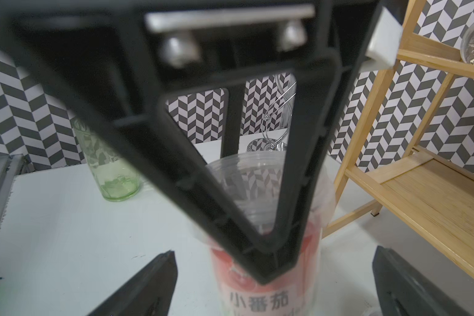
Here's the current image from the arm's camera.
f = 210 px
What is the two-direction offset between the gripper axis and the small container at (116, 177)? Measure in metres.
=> 0.24 to the left; 0.12 down
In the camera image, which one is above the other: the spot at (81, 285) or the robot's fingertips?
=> the robot's fingertips
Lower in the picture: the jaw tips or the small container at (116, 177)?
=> the jaw tips
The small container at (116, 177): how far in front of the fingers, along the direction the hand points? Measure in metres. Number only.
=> 0.22
